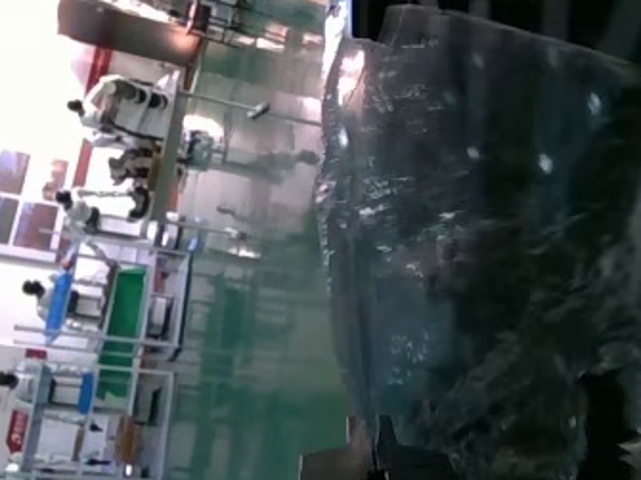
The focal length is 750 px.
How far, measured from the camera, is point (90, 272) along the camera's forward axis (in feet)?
23.898

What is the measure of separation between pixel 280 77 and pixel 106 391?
3.181 metres

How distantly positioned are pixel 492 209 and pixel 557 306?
0.095 ft

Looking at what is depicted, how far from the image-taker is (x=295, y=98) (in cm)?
489.2

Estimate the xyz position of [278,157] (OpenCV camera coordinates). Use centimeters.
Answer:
(-28.1, -55.8, 503.9)

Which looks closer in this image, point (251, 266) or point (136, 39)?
point (251, 266)

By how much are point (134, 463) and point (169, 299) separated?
146.6 centimetres

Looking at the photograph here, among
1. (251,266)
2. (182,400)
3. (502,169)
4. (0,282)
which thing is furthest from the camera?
(0,282)

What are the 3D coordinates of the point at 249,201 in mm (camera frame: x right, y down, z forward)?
(-514, -287, 5510)

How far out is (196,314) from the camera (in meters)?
6.596

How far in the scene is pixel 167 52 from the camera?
8.136 metres

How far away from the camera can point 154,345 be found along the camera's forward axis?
655.6 centimetres

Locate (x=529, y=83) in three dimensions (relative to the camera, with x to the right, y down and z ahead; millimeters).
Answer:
(50, -38, 177)

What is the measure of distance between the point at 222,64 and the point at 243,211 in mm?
2498

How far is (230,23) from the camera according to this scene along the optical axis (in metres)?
6.603

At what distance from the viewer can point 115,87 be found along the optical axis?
16.037ft

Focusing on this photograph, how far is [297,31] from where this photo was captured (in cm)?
513.0

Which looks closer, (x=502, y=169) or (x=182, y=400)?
(x=502, y=169)

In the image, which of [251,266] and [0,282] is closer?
[251,266]

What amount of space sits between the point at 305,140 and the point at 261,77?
1.529 metres

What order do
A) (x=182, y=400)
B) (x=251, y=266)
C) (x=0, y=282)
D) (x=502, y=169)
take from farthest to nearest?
(x=0, y=282)
(x=182, y=400)
(x=251, y=266)
(x=502, y=169)

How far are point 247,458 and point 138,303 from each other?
8.338 ft

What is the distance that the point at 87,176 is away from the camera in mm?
8272
